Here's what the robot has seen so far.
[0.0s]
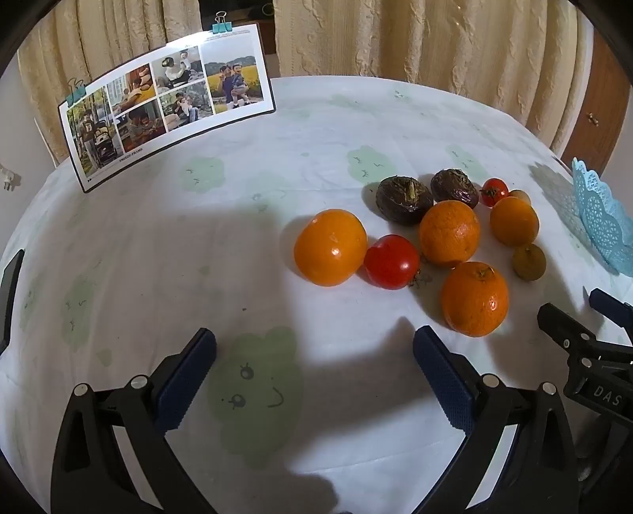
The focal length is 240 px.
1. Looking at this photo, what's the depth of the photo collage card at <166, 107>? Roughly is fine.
213 mm
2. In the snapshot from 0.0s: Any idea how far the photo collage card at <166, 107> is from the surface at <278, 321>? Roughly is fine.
289 mm
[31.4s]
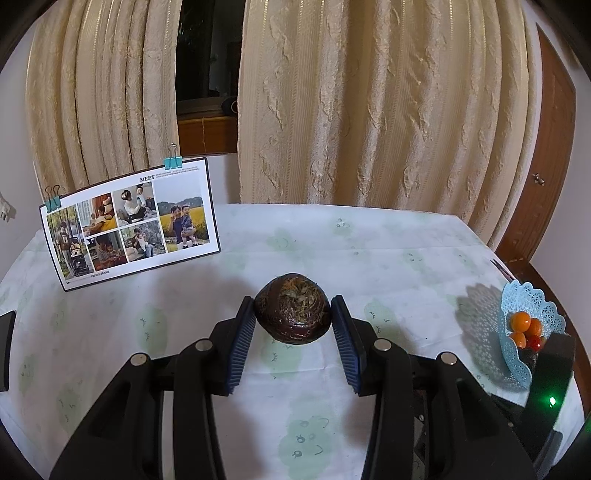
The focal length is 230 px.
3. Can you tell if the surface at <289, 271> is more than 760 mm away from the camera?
no
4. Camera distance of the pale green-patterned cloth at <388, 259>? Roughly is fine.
343 mm
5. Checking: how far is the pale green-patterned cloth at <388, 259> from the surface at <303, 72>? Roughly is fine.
455 mm
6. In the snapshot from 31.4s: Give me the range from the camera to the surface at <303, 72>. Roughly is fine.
425 mm
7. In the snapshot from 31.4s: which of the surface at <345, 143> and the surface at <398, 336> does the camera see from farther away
the surface at <345, 143>
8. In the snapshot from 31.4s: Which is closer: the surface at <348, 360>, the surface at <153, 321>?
the surface at <348, 360>
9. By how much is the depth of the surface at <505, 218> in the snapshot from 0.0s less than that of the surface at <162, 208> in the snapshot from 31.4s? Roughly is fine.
142 mm
